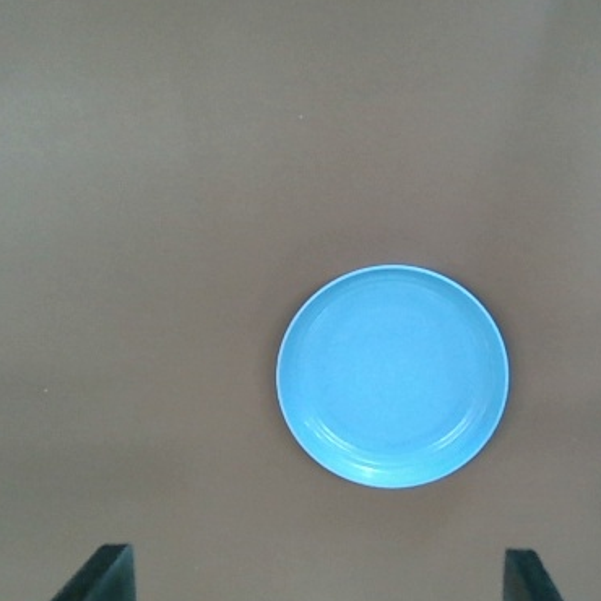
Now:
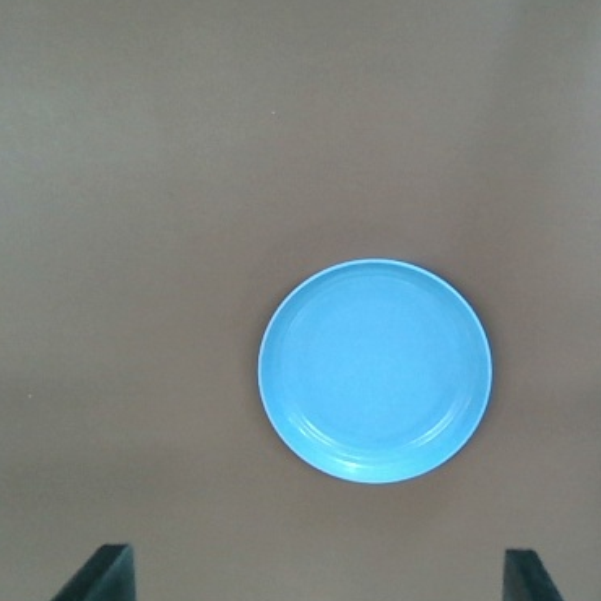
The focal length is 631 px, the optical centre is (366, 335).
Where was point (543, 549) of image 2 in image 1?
[547, 554]
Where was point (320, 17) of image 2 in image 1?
[352, 23]
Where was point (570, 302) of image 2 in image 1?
[588, 314]
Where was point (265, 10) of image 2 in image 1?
[297, 15]
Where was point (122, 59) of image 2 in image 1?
[153, 58]
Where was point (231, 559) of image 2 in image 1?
[241, 560]
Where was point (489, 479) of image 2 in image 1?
[501, 488]
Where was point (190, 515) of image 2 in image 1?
[202, 515]
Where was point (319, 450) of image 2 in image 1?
[333, 454]
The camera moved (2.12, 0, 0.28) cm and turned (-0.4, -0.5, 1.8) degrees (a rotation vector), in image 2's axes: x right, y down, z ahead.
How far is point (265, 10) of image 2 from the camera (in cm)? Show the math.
Same point in image 1: (297, 15)
Lens distortion: small
Without the rotation = (297, 15) rotated by (0.4, 0.5, -1.8) degrees = (292, 12)
Parallax in x = 292 − 265 = 27 px
Pixels from centre = 292 − 366 = -74 px
Depth = (focal length × move right − pixels from centre × move ahead) ÷ parallax = (631 × 2.12 − (-74) × 0.28) ÷ 27 = (1337.72 − (-20.72)) ÷ 27 = 1358.44 ÷ 27 = 50.3 cm
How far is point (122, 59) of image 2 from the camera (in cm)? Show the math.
Same point in image 1: (153, 58)
Lens distortion: small
Without the rotation = (153, 58) rotated by (0.4, 0.5, -1.8) degrees = (150, 60)
Parallax in x = 150 − 122 = 28 px
Pixels from centre = 150 − 366 = -216 px
Depth = (focal length × move right − pixels from centre × move ahead) ÷ parallax = (631 × 2.12 − (-216) × 0.28) ÷ 28 = (1337.72 − (-60.48)) ÷ 28 = 1398.2 ÷ 28 = 49.9 cm
